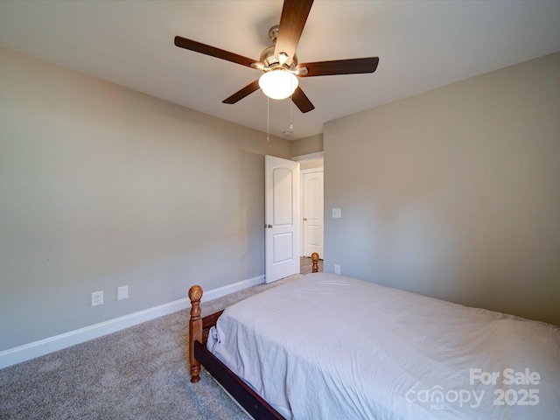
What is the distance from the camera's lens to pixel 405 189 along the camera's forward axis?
8.41 feet

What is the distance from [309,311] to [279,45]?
1.61m

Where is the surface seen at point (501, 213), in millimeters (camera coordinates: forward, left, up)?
(2023, -1982, -35)

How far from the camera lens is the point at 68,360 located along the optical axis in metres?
1.85

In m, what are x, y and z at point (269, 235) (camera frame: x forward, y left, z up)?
(3.66, 0.18, -0.42)

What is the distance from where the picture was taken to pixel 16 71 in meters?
1.81

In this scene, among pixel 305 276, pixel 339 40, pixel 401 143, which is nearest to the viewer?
pixel 339 40

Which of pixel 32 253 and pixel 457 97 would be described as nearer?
pixel 32 253

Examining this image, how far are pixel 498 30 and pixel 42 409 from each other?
154 inches

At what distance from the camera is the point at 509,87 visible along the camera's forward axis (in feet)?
6.49

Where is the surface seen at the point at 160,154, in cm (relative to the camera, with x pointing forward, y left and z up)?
(260, 137, 64)

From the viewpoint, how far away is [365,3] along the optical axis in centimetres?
138

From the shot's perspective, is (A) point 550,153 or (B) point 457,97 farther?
(B) point 457,97

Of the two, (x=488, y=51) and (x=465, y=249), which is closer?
(x=488, y=51)

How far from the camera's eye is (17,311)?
1.83m

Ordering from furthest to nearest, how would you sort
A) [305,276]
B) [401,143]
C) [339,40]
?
1. [401,143]
2. [305,276]
3. [339,40]

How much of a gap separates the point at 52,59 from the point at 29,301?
2022 millimetres

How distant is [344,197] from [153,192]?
236 centimetres

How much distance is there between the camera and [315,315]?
4.65 ft

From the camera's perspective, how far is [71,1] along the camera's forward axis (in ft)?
4.45

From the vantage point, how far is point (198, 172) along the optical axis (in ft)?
9.61

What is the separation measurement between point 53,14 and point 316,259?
108 inches

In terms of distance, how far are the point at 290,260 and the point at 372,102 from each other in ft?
8.91
